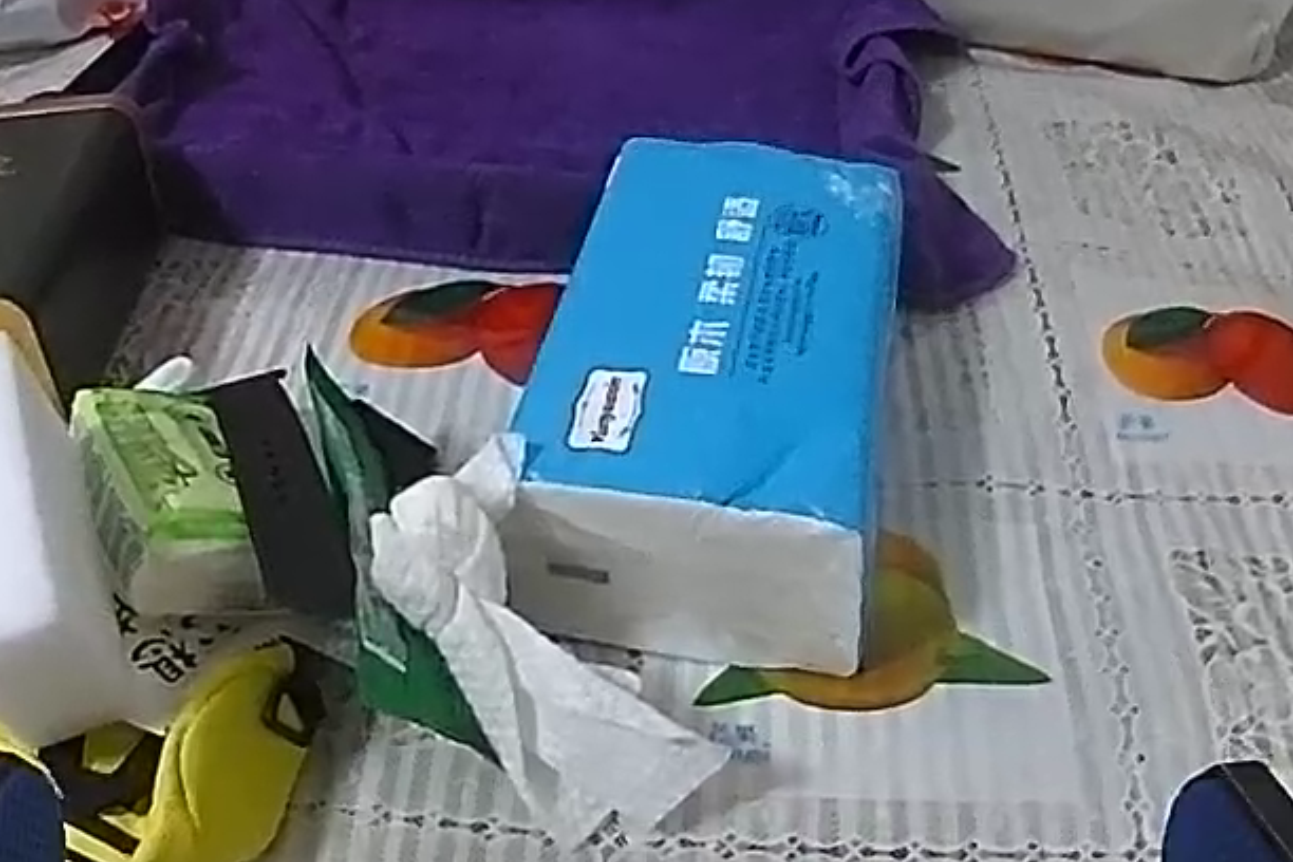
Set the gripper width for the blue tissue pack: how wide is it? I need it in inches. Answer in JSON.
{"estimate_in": 3.4}
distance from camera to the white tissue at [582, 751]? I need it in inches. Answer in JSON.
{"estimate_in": 10.8}
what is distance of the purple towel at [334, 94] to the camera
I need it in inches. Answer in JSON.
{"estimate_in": 21.1}
